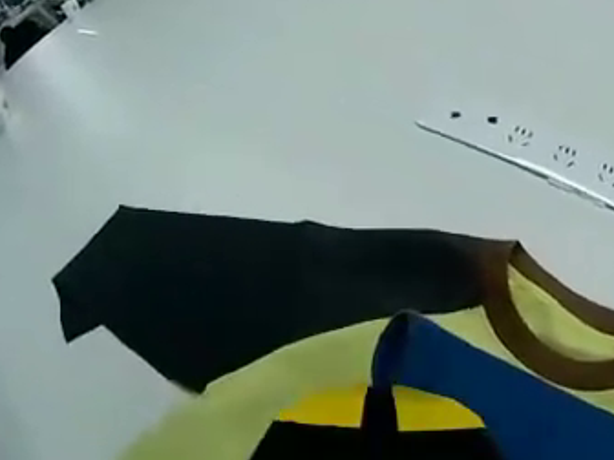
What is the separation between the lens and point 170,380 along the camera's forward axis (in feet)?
0.81

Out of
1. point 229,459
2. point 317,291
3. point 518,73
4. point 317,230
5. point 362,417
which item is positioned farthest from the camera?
point 518,73

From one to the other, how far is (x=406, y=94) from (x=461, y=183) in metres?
0.12

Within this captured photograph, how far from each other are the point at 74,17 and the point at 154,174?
4.052 ft

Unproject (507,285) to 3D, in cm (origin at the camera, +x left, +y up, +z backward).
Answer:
(-12.3, -3.7, -21.5)

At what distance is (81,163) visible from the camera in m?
0.44

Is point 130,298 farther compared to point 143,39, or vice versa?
point 143,39

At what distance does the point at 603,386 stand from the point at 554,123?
0.764 feet

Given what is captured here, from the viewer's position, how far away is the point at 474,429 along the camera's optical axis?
82 mm

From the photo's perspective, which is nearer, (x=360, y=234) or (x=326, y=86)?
(x=360, y=234)

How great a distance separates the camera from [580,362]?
0.18m

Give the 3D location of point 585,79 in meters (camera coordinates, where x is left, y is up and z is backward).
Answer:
(-0.288, 0.159, -0.305)

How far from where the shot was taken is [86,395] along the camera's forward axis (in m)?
0.26

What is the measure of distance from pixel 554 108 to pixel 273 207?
10.75 inches

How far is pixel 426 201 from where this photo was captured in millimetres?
275

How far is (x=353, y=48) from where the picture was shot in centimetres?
41.9

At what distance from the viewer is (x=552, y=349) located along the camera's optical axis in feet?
0.61

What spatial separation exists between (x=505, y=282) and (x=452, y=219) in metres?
0.06

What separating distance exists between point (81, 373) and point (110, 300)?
7.0cm

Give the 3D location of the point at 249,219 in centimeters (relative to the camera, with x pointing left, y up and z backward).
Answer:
(4.6, 0.8, -30.6)

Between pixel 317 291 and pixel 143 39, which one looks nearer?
pixel 317 291

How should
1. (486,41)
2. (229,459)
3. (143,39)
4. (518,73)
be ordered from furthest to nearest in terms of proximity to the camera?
(143,39) > (486,41) > (518,73) > (229,459)

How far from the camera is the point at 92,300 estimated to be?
0.30 m
